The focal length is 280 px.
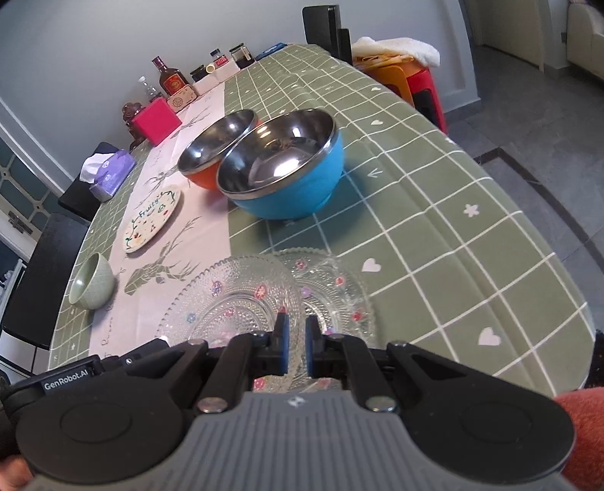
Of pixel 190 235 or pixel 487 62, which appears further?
pixel 487 62

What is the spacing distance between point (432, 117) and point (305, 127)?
3.158 feet

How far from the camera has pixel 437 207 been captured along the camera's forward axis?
0.747 feet

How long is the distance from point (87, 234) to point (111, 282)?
423 mm

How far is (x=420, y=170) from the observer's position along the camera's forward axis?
260 mm

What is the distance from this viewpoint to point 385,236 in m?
0.235

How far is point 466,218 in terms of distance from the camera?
0.684 feet

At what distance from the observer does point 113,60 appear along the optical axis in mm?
824

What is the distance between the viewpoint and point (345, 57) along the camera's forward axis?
24.25 inches

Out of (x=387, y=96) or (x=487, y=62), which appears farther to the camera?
(x=487, y=62)

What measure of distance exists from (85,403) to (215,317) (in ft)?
0.476

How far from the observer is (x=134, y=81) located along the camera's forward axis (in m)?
0.925

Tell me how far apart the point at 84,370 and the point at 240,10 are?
124.9 centimetres

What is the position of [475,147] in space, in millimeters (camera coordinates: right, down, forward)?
(879, -500, 1206)

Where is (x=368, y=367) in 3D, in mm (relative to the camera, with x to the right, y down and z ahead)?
(19, 34, 73)

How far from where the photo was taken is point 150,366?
0.069 m

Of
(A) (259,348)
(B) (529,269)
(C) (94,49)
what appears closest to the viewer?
(A) (259,348)
